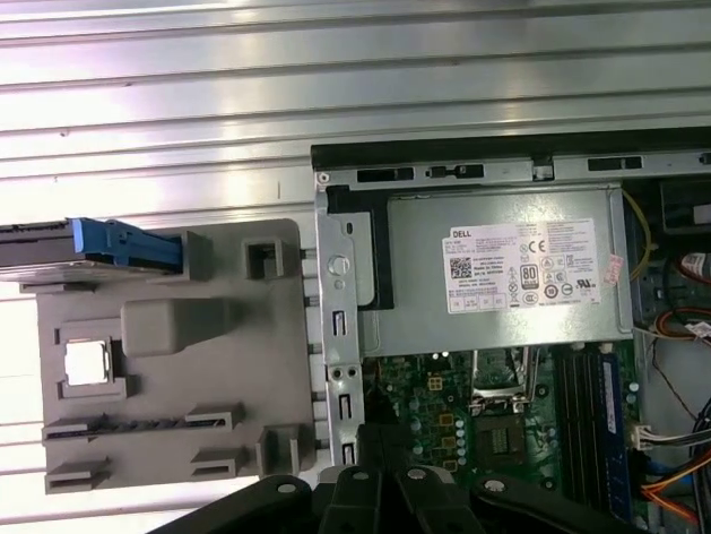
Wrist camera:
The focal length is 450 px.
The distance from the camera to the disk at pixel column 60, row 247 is 22cm.
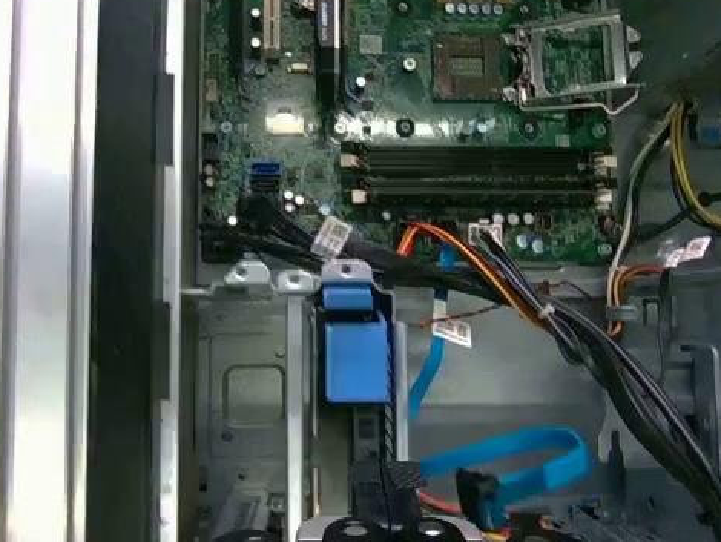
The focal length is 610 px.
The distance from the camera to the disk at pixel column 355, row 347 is 21cm.
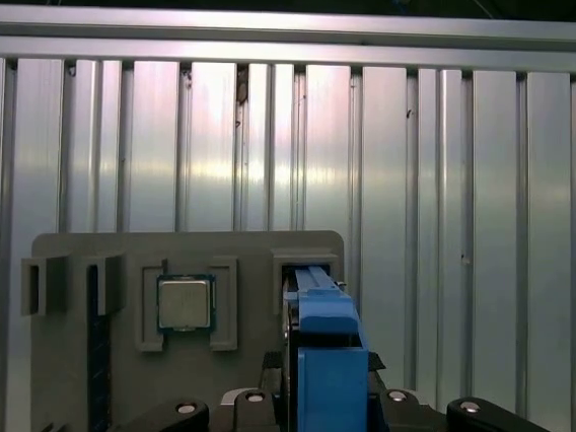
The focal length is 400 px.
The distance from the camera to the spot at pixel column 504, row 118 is 28cm.
